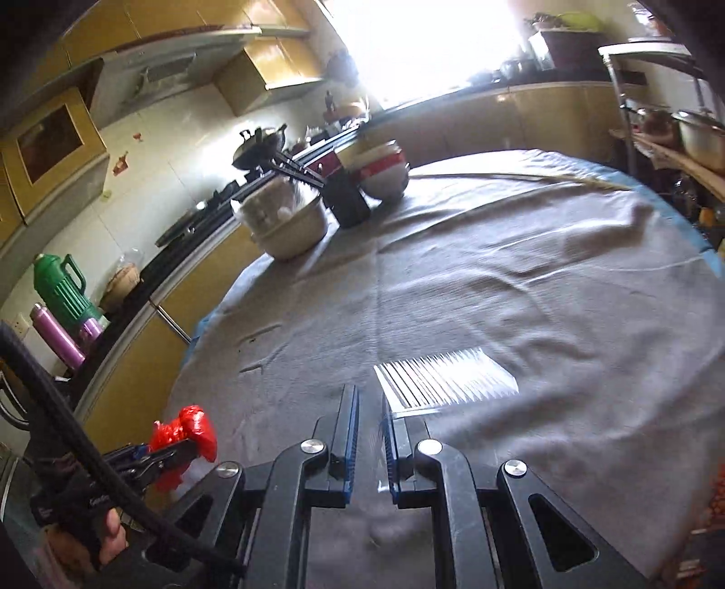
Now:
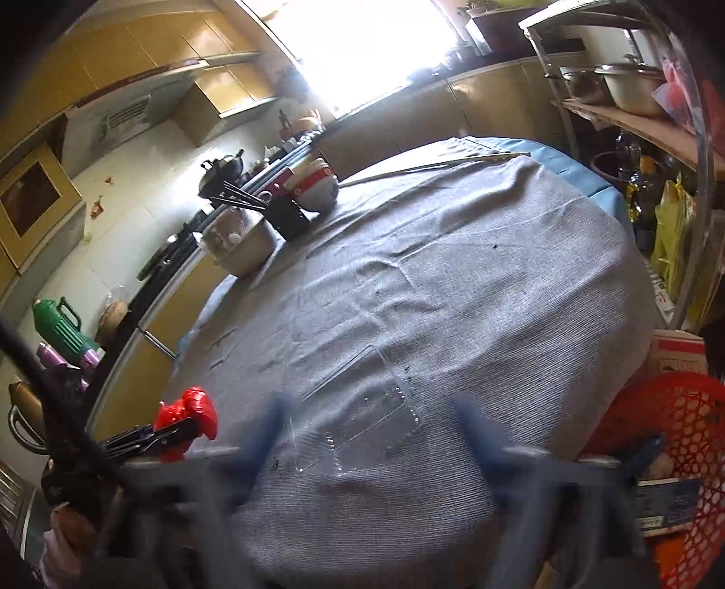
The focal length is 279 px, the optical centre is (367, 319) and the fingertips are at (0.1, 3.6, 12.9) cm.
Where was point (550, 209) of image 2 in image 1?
[676, 262]
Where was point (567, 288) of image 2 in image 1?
[708, 358]
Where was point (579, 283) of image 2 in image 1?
[713, 354]
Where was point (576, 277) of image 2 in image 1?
[711, 347]
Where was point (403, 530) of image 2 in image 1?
out of view
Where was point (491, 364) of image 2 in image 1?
[658, 434]
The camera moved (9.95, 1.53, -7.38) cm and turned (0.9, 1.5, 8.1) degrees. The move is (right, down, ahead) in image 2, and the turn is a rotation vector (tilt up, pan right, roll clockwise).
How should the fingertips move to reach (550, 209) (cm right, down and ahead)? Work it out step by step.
In image 1: (676, 262)
Lens distortion: too large to triangulate
Estimated depth ~ 21.5 cm
Right of the camera ~ 18.1 cm
Down from the camera ~ -10.8 cm
From the fingertips = (right, down, depth) - fingertips = (18.1, -10.8, 21.5) - (0.1, 3.6, 12.9) = (18.0, -14.4, 8.6) cm
Between the fingers? no
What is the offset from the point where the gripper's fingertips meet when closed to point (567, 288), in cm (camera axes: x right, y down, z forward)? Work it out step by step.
In image 1: (708, 358)
Lens distortion: too large to triangulate
Estimated depth ~ 15.9 cm
Right of the camera ~ 14.1 cm
Down from the camera ~ -2.2 cm
From the fingertips = (right, down, depth) - fingertips = (14.1, -2.2, 15.9) - (0.1, 3.6, 12.9) = (14.0, -5.8, 3.0) cm
Between the fingers? no
